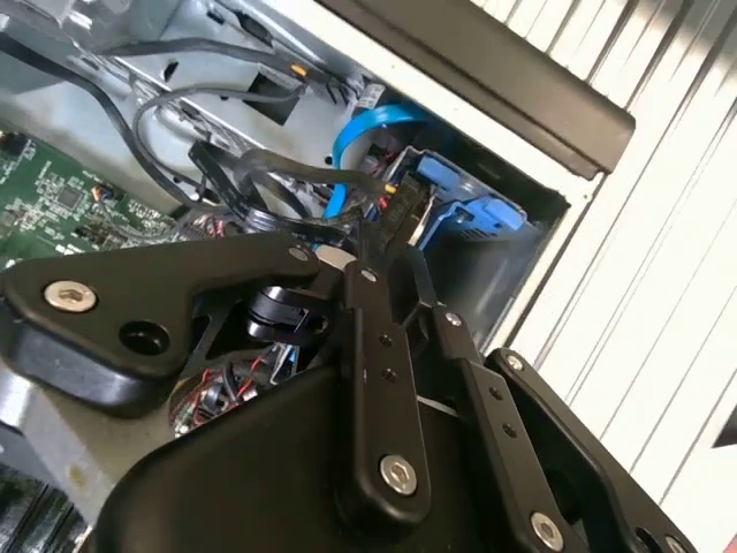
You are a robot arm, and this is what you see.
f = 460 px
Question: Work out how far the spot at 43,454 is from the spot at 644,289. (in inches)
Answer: 15.8in

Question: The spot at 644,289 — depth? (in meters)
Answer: 0.362m

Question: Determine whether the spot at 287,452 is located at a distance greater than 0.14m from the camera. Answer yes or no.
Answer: No

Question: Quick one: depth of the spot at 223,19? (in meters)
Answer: 0.231m

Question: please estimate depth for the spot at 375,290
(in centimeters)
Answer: 11.6cm

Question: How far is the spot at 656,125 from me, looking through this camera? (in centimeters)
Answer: 35.1cm

